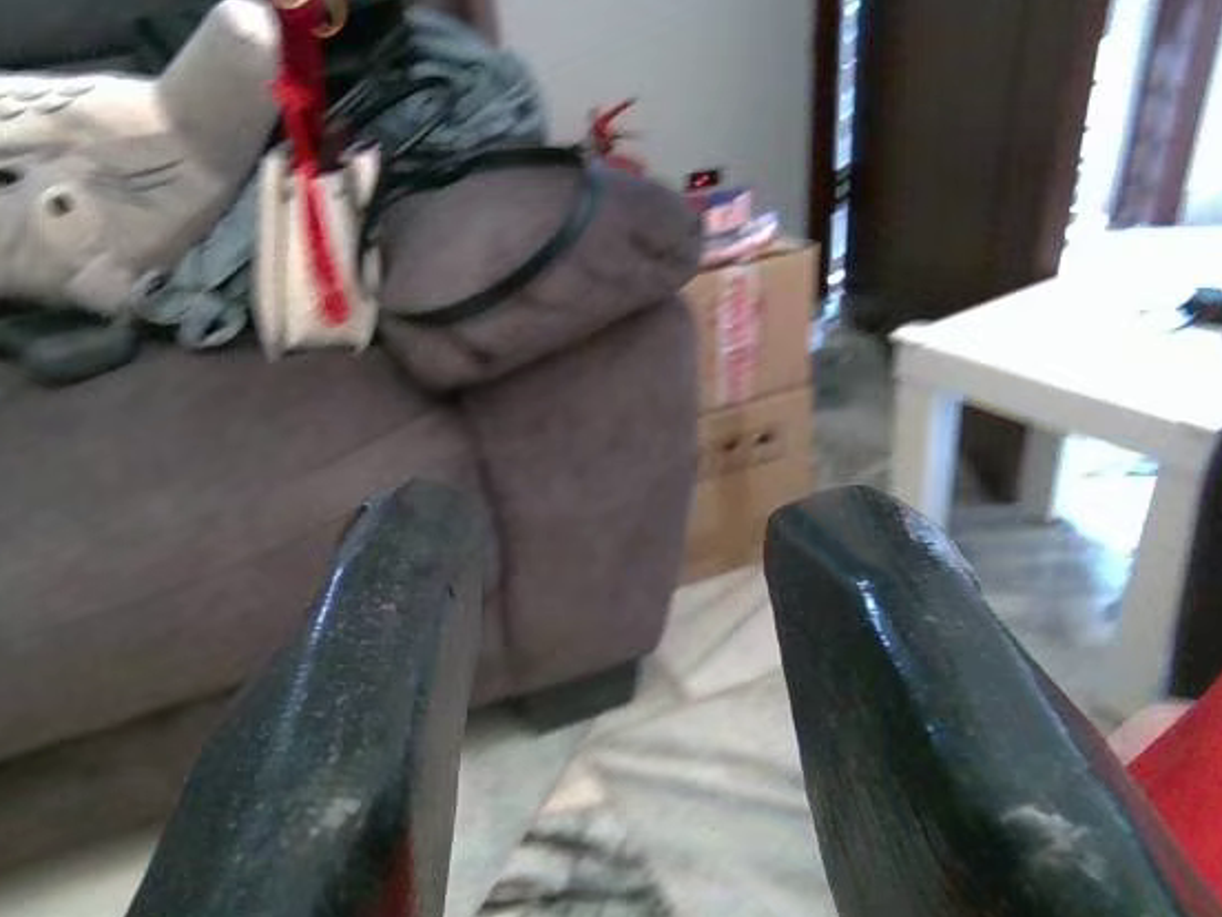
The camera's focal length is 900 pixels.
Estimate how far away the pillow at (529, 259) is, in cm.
78.3
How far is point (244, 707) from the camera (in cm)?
6.3
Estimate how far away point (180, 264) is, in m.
0.899
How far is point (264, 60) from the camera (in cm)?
81.3
